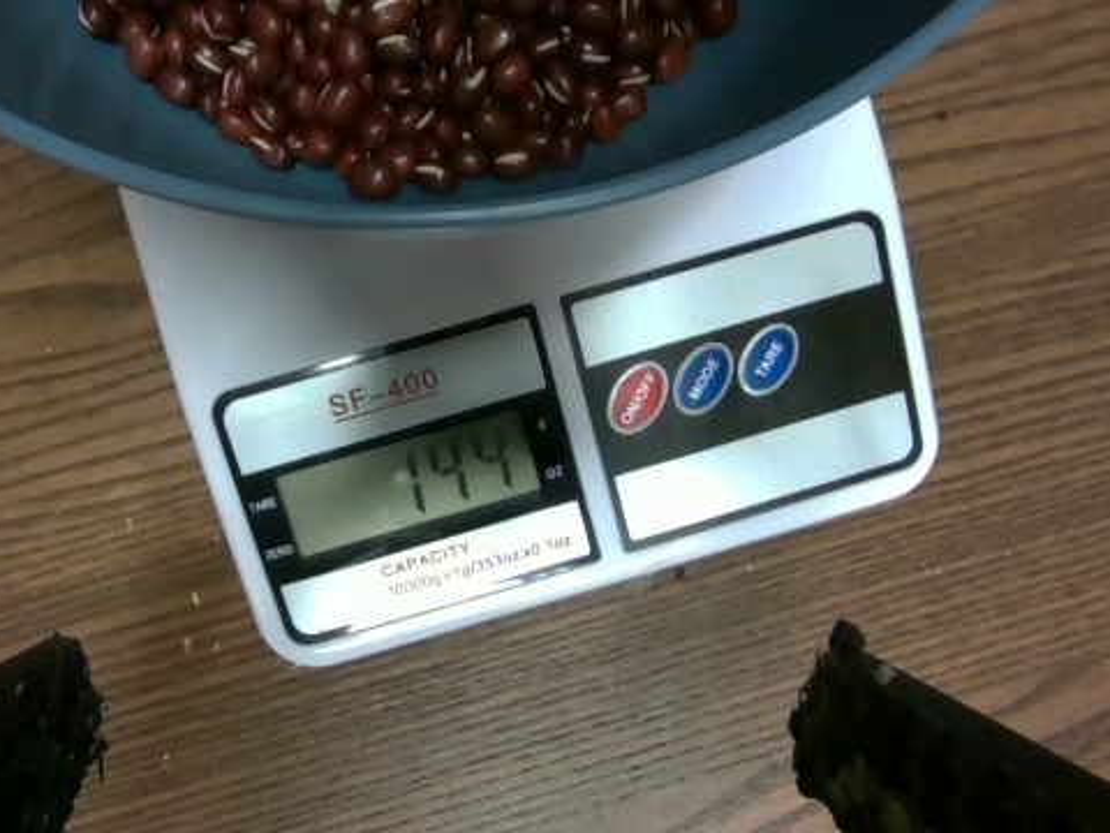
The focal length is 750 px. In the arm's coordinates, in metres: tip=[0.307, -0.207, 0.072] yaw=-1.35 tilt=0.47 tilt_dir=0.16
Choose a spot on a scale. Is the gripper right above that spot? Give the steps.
Scale: at (741, 500)
Going straight down, the gripper lands at: (451, 581)
Error right in the image ≈ 0.062 m
Error up in the image ≈ 0.018 m
Image right, in the arm's axes = (cos(yaw), sin(yaw)) = (cos(-1.35), sin(-1.35)) = (0.219, -0.976)
Image up, in the arm's axes = (-sin(yaw), cos(yaw)) = (0.976, 0.219)
Move = error right * image right + error up * image up = 0.062 * (0.219, -0.976) + 0.018 * (0.976, 0.219) = (0.031, -0.057) m
New position = tip + move = (0.307, -0.207) + (0.031, -0.057) = (0.338, -0.264) m
Distance to move = sqrt(0.031^2 + (-0.057)^2) = 0.065 m
Lined up (within 0.02 m)? 0.065 >= 0.02, so no
